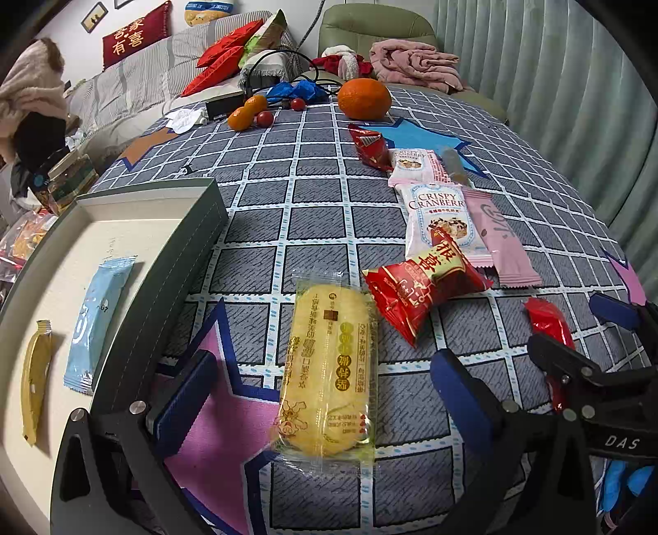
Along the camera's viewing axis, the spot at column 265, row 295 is 5.3 in out.
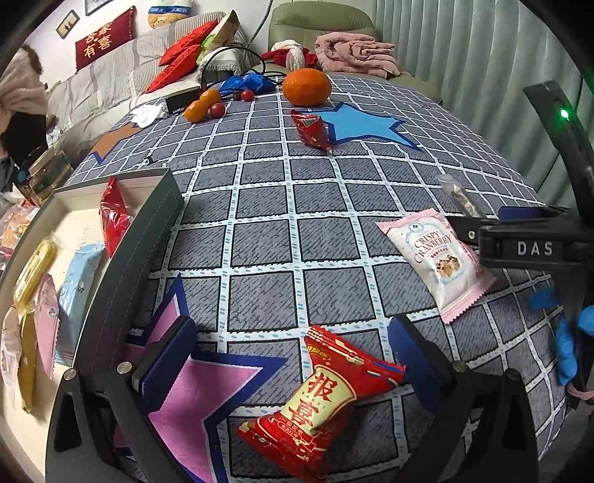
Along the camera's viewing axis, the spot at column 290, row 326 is 4.4 in out.
